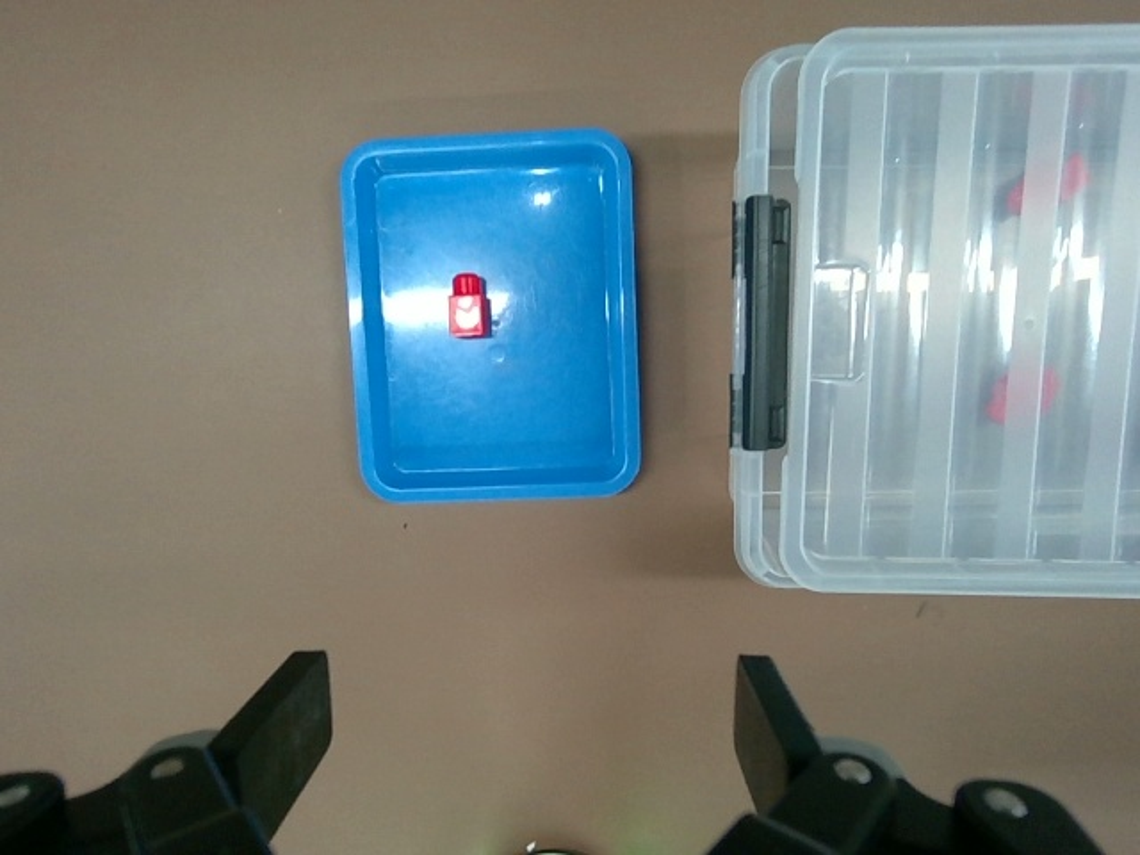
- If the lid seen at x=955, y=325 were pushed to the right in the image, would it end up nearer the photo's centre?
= no
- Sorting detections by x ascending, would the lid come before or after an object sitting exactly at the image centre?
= after
